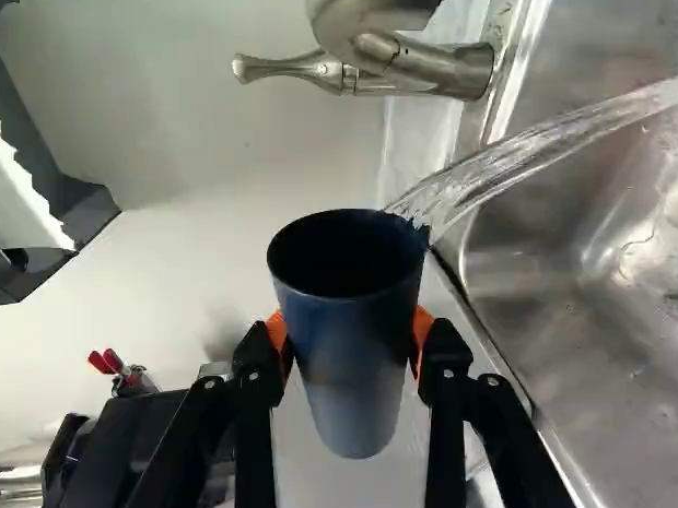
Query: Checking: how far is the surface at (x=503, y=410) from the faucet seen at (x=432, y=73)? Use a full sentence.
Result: The faucet seen at (x=432, y=73) lies at a distance from the surface at (x=503, y=410) of about 29.0 centimeters.
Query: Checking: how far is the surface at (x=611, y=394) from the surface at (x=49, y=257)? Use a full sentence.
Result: The surface at (x=49, y=257) lies at a distance from the surface at (x=611, y=394) of about 64.8 centimeters.
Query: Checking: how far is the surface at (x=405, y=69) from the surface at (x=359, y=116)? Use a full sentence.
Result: The surface at (x=359, y=116) lies at a distance from the surface at (x=405, y=69) of about 17.7 centimeters.
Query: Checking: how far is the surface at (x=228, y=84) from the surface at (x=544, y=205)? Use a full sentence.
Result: The surface at (x=544, y=205) lies at a distance from the surface at (x=228, y=84) of about 45.4 centimeters.
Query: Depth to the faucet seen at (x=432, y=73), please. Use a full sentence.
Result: The faucet seen at (x=432, y=73) sits 25.9 centimeters from the camera.
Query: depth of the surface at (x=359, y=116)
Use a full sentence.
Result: The depth of the surface at (x=359, y=116) is 40.7 centimeters.
